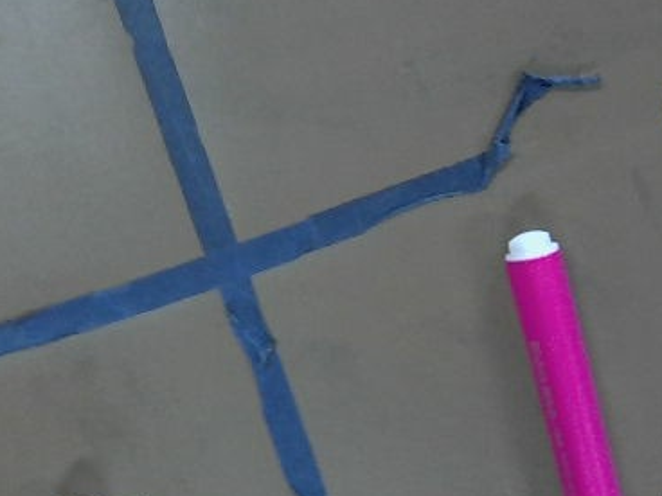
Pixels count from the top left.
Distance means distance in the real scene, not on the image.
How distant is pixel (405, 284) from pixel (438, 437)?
4.6 cm
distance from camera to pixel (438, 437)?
24.3 cm
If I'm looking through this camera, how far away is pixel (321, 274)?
24.0 cm
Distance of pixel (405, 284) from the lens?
24.0 cm
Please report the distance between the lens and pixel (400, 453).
24.3 cm
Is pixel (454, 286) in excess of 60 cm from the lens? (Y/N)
N
